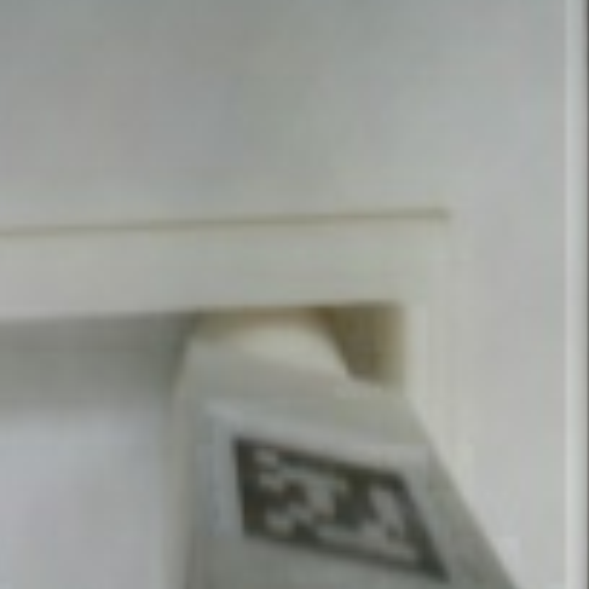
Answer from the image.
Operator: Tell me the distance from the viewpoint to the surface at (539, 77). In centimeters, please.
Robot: That's 13.0 centimeters.
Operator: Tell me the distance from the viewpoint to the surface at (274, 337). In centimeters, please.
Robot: That's 13.1 centimeters.
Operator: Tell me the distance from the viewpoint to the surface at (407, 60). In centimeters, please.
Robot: That's 12.7 centimeters.
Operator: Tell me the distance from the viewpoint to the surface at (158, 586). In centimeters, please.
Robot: That's 15.7 centimeters.
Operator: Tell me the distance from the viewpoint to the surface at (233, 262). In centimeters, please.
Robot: That's 12.7 centimeters.
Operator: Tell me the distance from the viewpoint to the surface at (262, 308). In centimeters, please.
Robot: That's 13.3 centimeters.
